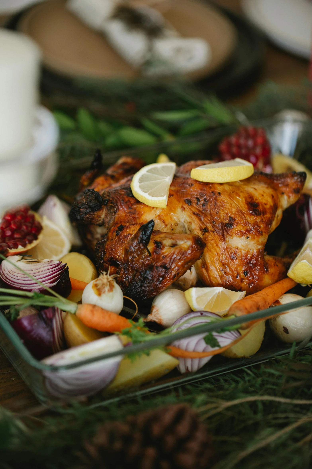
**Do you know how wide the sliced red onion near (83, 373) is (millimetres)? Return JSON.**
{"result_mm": 40}

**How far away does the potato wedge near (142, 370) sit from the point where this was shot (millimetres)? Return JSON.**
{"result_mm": 573}

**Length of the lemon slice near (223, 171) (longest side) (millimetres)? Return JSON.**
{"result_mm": 61}

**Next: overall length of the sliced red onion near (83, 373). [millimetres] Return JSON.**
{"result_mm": 68}

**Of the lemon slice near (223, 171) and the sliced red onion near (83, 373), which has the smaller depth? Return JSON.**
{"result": "sliced red onion"}

